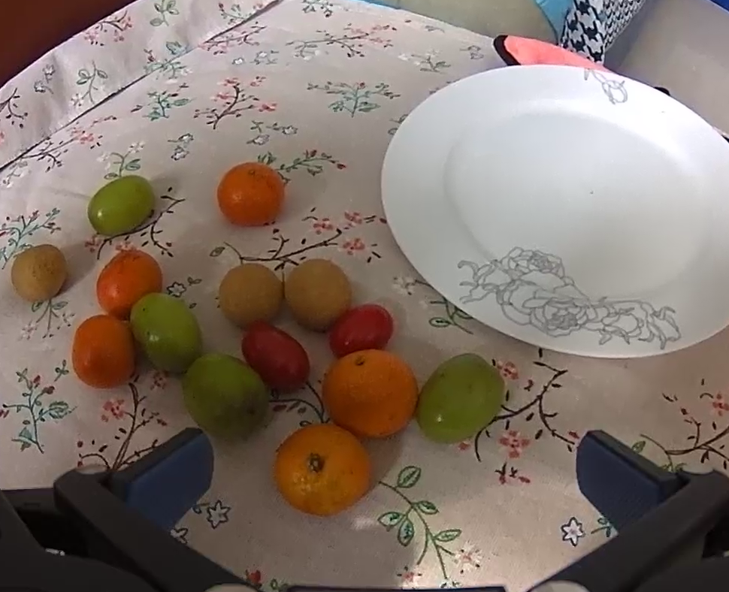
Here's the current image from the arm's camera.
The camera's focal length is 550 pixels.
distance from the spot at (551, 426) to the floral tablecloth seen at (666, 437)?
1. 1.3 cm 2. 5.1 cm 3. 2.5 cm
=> 2.
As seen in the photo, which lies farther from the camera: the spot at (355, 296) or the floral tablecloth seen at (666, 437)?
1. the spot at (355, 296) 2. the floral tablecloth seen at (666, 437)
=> 1.
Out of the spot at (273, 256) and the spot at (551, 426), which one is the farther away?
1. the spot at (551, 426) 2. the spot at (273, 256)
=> 2.
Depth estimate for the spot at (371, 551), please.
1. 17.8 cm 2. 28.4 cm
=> 1.
